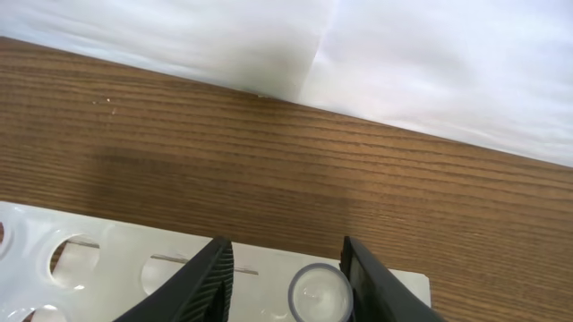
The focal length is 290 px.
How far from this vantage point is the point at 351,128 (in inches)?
9.97

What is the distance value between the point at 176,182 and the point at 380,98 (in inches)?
6.64

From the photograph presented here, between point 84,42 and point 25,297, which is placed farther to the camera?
point 84,42

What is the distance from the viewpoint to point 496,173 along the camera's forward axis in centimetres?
26.2

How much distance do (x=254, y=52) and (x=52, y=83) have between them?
160 mm

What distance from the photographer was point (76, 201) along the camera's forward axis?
0.19 metres

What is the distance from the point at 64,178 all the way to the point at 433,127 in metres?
0.29

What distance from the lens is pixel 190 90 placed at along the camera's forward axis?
0.792ft

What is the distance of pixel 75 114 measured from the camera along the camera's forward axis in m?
0.22

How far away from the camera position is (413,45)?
188mm

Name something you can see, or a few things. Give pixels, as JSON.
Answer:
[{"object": "test tube", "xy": [320, 291]}]

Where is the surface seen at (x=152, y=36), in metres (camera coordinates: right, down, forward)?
(-0.097, -0.093, 0.213)

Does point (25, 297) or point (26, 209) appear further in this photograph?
point (26, 209)

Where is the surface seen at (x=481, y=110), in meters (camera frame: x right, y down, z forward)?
(0.153, -0.042, 0.228)

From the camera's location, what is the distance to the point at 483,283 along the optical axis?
21.8 cm

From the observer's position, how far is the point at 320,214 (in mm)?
217

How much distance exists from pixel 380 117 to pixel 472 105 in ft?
0.23

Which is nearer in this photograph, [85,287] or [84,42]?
[85,287]
